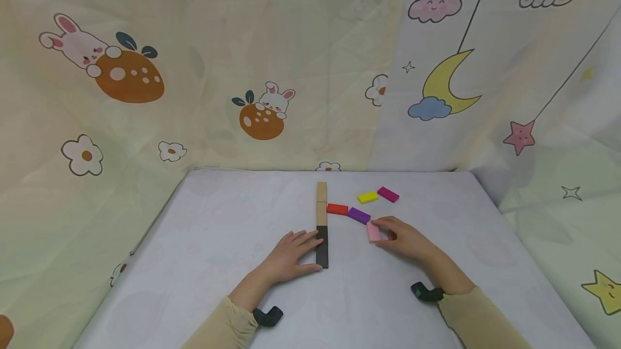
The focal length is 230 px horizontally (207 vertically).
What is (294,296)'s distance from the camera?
49.6 cm

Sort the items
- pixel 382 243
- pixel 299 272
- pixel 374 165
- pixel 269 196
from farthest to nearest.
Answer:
1. pixel 374 165
2. pixel 269 196
3. pixel 382 243
4. pixel 299 272

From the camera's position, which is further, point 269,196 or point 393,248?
point 269,196

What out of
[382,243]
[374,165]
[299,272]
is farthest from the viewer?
[374,165]

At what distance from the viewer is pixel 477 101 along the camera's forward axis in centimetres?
59.6

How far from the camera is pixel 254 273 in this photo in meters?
0.496

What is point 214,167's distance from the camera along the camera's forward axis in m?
0.822

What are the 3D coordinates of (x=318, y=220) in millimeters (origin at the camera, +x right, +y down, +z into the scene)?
(27, 145, 638)

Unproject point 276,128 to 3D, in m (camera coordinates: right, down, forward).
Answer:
(-0.092, -0.147, 0.648)

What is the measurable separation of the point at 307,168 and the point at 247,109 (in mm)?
298

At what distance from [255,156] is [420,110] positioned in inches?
20.21

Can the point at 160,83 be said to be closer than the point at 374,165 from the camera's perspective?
Yes

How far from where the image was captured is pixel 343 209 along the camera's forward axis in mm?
661

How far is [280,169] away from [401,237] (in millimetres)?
458

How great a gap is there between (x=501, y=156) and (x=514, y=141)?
0.218 ft

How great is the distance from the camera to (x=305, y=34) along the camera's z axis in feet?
1.581

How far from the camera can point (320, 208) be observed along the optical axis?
2.181ft

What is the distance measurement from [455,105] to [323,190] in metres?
0.446

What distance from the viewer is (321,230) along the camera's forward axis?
0.619 metres

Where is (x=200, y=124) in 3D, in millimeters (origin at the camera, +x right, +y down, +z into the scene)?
(-323, -163, 676)

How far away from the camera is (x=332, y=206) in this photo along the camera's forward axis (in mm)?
673

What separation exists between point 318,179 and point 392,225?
0.289 meters

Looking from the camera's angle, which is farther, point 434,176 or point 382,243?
point 434,176
